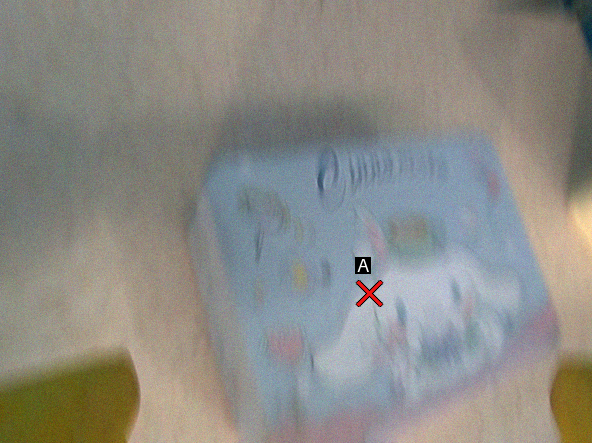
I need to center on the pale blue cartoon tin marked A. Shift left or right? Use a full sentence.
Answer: To center on the pale blue cartoon tin marked A, the arm must translate right.
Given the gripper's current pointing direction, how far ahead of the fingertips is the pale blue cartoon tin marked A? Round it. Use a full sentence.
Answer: Projected onto the approach axis, the distance from the fingertips to the pale blue cartoon tin marked A comes to 8 centimeters.
